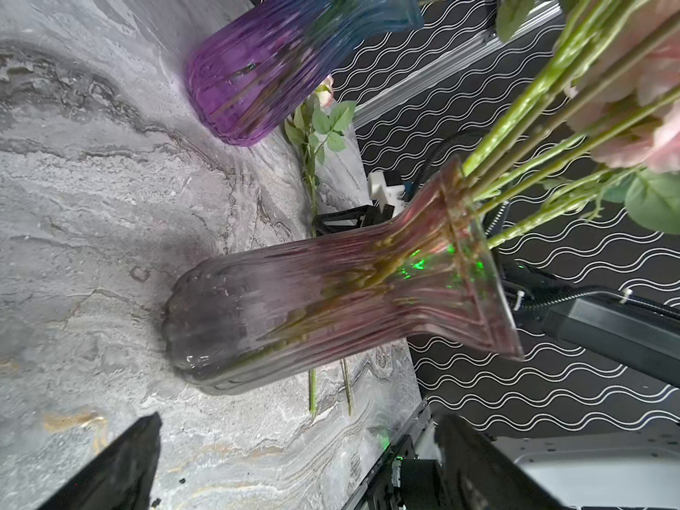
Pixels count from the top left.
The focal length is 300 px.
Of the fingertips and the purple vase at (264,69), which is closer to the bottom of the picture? The fingertips.
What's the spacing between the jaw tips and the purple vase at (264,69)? Approximately 30.0 cm.
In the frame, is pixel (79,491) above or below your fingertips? Below.
